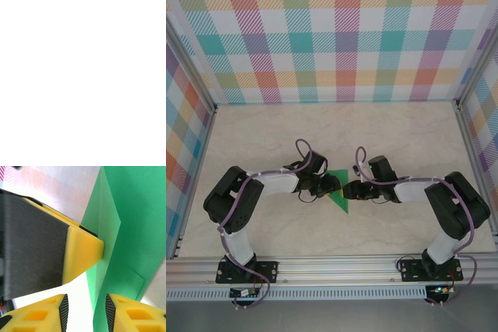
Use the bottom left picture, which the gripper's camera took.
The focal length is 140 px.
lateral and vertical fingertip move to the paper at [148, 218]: Right: 5 centimetres, then up: 5 centimetres.
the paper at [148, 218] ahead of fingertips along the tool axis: 3 centimetres.
